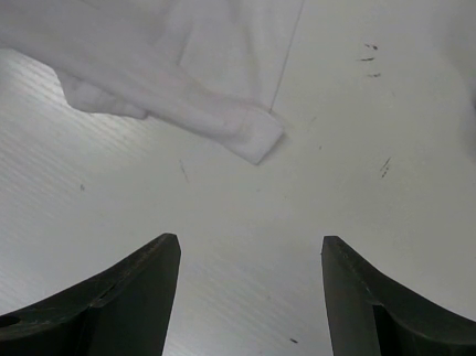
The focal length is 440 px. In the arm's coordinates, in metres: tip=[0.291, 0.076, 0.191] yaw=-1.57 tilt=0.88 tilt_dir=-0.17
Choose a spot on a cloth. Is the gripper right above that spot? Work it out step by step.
Cloth: pixel (179, 36)
Spot straight below the gripper: (213, 212)
Offset right in the picture ≈ -0.025 m
Offset up in the picture ≈ 0.129 m
Picture right, in the arm's axes = (cos(yaw), sin(yaw)) = (cos(-1.57), sin(-1.57)) = (0.001, -1.000)
Picture up, in the arm's axes = (-sin(yaw), cos(yaw)) = (1.000, 0.001)
Move = offset right × picture right + offset up × picture up = -0.025 × (0.001, -1.000) + 0.129 × (1.000, 0.001) = (0.129, 0.025) m
Goal = tip + move = (0.291, 0.076) + (0.129, 0.025) = (0.420, 0.101) m
Length of the move = √(0.129² + 0.025²) = 0.131 m
Lined up (within 0.02 m)? 0.131 ≥ 0.02, so no
